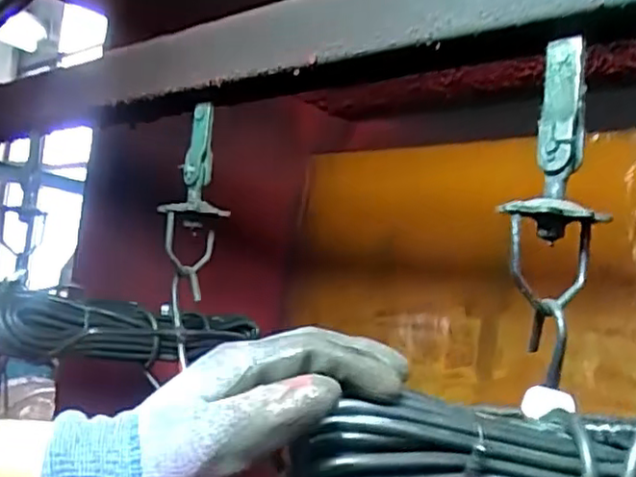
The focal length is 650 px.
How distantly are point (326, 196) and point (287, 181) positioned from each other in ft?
0.308

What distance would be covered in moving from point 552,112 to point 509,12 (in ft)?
0.252

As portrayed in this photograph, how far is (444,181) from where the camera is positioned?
1.341 meters

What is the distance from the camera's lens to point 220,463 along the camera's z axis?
0.974 feet

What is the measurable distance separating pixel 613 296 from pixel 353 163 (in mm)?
587

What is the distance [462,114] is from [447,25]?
1.031 meters

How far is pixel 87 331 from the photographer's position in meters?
0.693

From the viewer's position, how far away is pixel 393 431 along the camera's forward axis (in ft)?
1.127

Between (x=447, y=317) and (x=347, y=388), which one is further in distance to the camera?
(x=447, y=317)

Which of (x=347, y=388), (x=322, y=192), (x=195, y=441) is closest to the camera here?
(x=195, y=441)

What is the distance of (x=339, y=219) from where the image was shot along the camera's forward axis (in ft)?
4.746

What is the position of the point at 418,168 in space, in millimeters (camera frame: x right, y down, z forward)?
(206, -144, 1336)

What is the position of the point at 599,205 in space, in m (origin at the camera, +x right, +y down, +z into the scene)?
(0.525, -0.062, 1.208)

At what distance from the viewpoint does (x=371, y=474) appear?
337mm

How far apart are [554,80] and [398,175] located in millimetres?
915

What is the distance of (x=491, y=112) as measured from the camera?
147.4 cm

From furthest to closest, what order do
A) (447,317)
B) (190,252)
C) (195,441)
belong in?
(447,317) → (190,252) → (195,441)

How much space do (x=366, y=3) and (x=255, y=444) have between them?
1.496 ft

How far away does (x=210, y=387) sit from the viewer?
12.61 inches

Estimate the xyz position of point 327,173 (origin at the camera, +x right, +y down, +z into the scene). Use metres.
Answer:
(0.021, -0.141, 1.409)

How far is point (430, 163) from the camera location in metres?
1.334

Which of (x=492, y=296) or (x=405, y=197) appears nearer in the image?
(x=492, y=296)

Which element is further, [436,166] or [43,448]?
[436,166]
